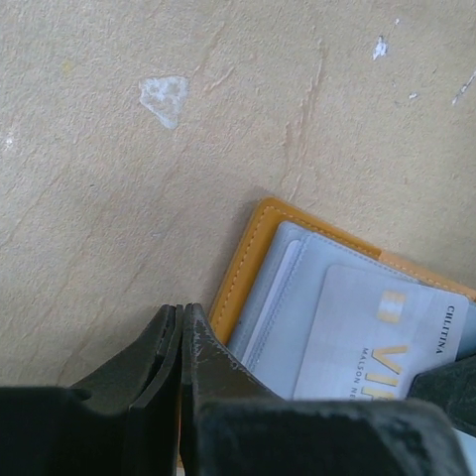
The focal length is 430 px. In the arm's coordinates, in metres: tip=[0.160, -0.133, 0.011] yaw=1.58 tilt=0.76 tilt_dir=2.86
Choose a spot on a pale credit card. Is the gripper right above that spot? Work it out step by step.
Pale credit card: pixel (387, 321)
Where the gripper would land: (180, 310)
Error right in the picture ≈ 0.070 m
Error up in the picture ≈ -0.003 m
Picture right, in the arm's axes = (cos(yaw), sin(yaw)) = (cos(1.58), sin(1.58)) = (-0.009, 1.000)
Picture up, in the arm's axes = (-sin(yaw), cos(yaw)) = (-1.000, -0.009)
Move = error right × picture right + error up × picture up = 0.070 × (-0.009, 1.000) + (-0.003) × (-1.000, -0.009) = (0.002, 0.070) m
Target = tip + move = (0.160, -0.133) + (0.002, 0.070) = (0.162, -0.063) m
Length of the move = √(0.002² + 0.070²) = 0.070 m
Lined up (within 0.02 m)? 0.070 ≥ 0.02, so no
